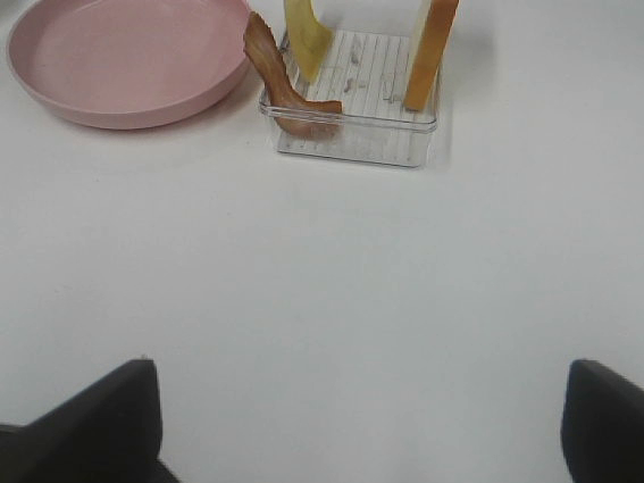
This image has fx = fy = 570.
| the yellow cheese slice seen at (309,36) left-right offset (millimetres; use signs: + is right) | -38 |
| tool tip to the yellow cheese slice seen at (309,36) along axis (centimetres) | 43 |
